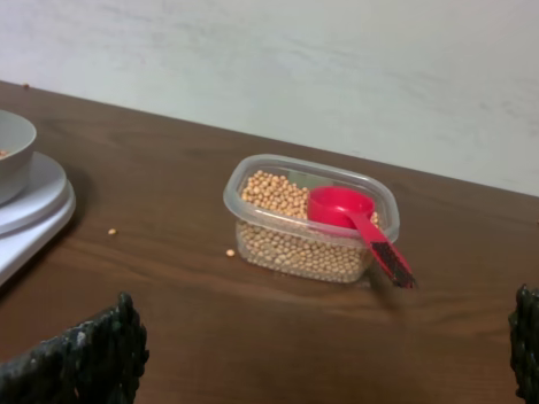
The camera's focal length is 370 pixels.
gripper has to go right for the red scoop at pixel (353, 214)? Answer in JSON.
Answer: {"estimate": true}
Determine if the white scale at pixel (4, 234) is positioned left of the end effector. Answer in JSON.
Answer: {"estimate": true}
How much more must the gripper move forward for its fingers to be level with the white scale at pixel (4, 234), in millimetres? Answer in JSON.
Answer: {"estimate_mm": 173}
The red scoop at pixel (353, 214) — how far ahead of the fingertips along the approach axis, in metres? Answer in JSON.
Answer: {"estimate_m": 0.221}
